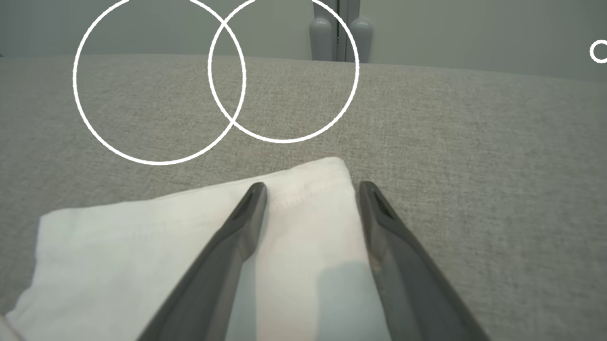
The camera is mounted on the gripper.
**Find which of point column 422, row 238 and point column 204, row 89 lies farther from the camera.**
point column 204, row 89

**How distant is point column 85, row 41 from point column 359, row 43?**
54.7 cm

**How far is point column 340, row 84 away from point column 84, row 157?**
16.7 cm

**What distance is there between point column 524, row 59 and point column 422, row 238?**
44.3 cm

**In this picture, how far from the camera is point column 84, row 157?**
13.6 cm

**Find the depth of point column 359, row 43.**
39.7 cm

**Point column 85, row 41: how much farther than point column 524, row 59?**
10.2 cm

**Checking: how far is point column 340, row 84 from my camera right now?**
16.0 cm

